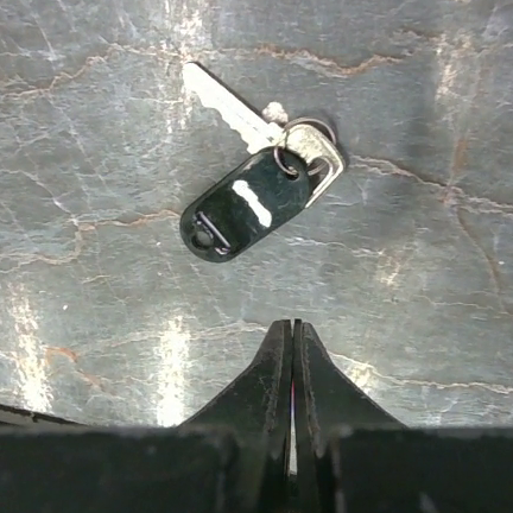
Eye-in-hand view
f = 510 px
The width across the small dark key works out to 2.2 cm.
